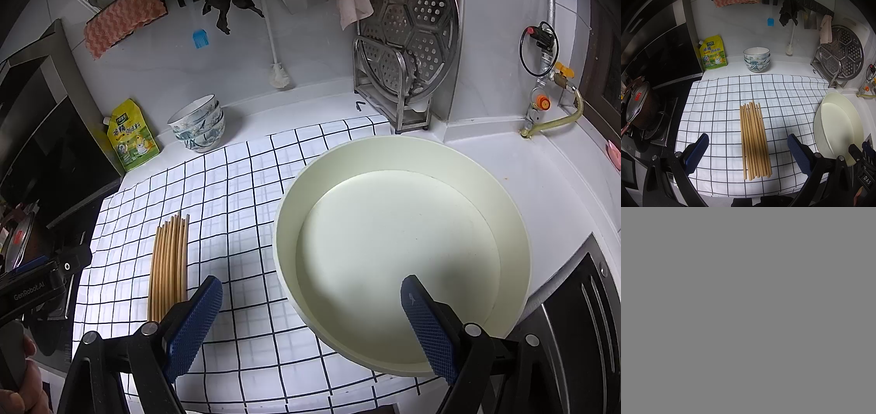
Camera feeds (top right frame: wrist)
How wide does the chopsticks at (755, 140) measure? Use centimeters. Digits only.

7.3

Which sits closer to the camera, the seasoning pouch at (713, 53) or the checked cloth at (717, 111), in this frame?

checked cloth

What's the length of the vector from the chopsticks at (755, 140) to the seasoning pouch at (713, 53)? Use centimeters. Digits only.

44.3

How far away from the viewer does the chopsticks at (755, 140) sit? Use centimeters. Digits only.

27.0

